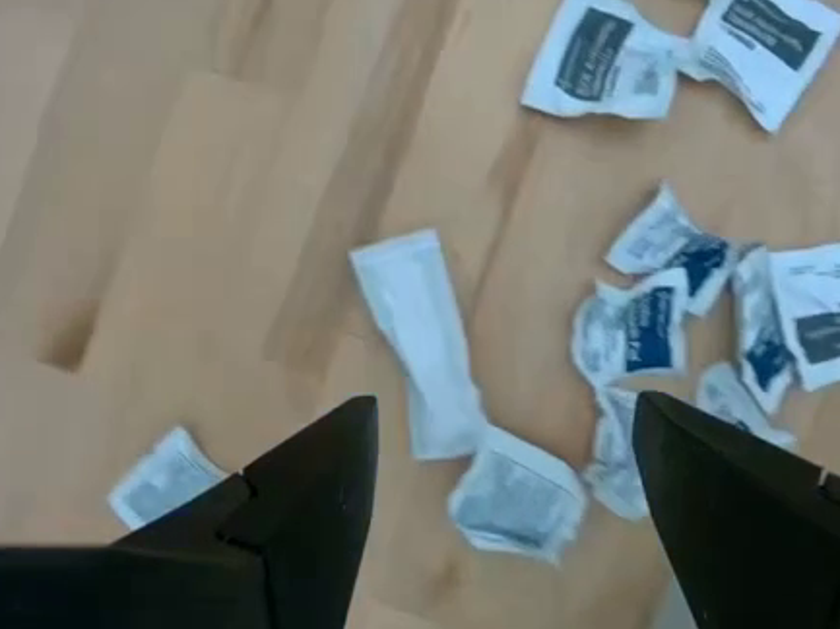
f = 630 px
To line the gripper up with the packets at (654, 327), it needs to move seventy-one millimetres right.
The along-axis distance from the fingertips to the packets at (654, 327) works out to one hundred twenty-eight millimetres.
